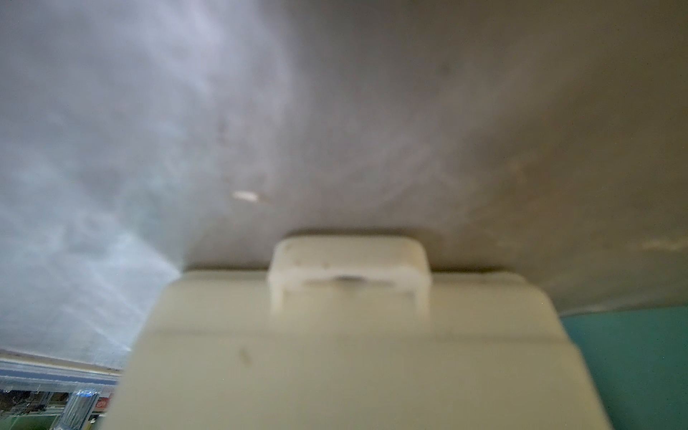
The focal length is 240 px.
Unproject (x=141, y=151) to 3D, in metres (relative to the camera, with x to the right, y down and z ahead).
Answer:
(-0.038, -0.010, 0.045)

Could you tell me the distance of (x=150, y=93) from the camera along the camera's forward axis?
3.9 cm

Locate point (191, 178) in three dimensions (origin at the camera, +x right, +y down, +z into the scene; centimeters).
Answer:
(-3.1, -0.6, 4.8)

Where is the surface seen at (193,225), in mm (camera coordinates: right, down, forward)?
(-37, 3, 59)

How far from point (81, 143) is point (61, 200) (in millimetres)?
18

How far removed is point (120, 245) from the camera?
6.7 cm

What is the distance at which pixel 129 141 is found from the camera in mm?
44

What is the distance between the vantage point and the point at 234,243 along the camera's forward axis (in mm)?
66

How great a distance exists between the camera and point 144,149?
45 mm

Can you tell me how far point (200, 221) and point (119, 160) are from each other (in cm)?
1.9

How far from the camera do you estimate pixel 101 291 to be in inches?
3.61

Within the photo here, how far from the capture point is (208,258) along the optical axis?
7.2 cm

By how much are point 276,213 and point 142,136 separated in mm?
28

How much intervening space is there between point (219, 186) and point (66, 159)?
28mm

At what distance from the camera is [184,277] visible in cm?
7.0

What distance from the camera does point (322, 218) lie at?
5.9cm
